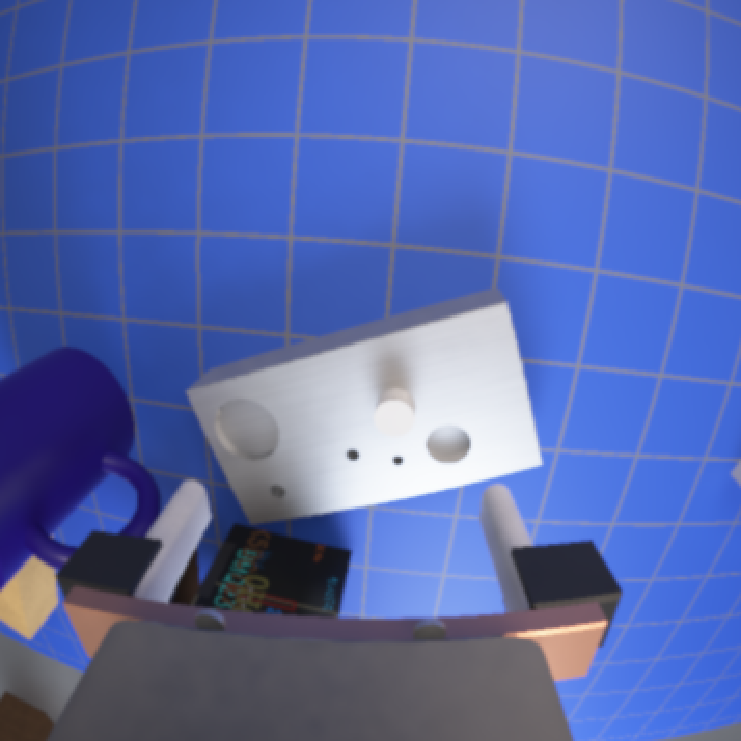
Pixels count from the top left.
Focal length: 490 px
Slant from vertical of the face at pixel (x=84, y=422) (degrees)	0
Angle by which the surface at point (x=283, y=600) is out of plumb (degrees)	0
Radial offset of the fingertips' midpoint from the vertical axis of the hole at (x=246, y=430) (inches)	1.8
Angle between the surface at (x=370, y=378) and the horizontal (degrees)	0
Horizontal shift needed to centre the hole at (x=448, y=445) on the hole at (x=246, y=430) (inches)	2.9
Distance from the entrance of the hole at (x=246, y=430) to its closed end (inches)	0.2
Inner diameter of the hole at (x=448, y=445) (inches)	0.6
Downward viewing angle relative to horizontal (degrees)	68
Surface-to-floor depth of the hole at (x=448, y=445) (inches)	0.2
